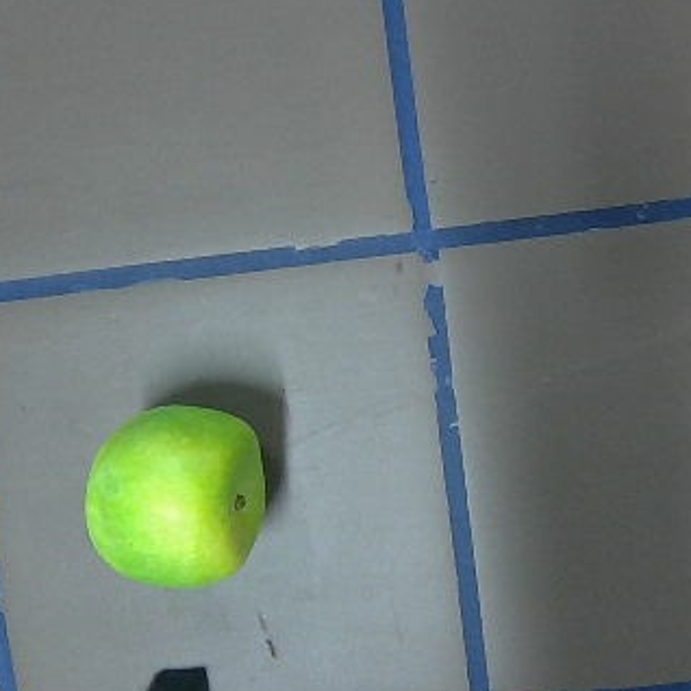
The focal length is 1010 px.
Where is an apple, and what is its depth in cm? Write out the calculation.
Pixel: (174, 492)
Edges: (85, 496), (264, 496)
Apparent size = 264 − 85 = 179 px
True size ≈ 7.8 cm
Depth = focal length × true size / apparent size = 1010 × 7.8 / 179 = 44.0 cm
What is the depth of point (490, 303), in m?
0.488
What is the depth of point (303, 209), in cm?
48.6
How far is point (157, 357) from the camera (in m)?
0.497
